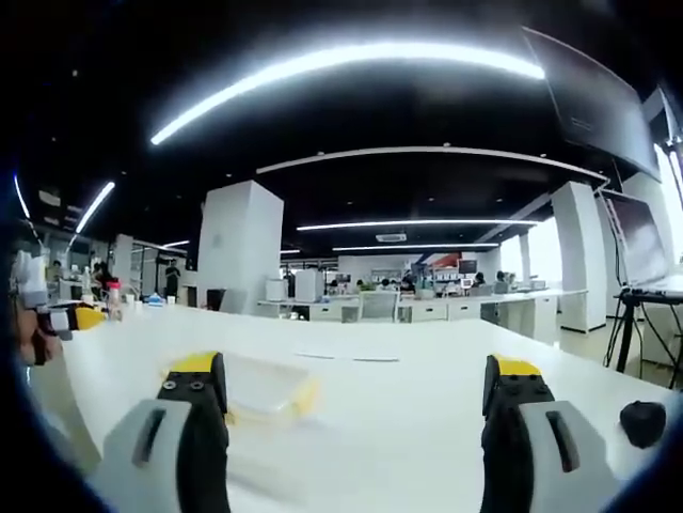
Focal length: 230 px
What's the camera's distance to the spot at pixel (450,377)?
I'd estimate 0.38 metres.
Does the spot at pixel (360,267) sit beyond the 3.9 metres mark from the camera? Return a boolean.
true
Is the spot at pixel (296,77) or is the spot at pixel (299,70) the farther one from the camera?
Looks like the spot at pixel (296,77).
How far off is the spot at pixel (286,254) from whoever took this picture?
Close to 5.77 metres.
